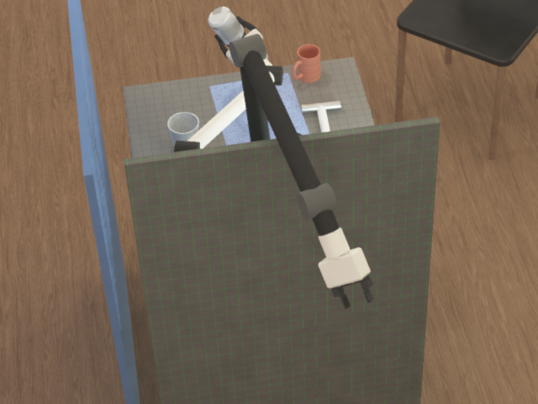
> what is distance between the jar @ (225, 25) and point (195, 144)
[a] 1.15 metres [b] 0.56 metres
b
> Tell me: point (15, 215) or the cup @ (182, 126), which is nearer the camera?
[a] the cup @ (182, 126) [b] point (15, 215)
a
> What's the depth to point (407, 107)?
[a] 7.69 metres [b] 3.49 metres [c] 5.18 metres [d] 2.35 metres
c
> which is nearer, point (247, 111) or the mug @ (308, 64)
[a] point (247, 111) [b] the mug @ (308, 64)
a
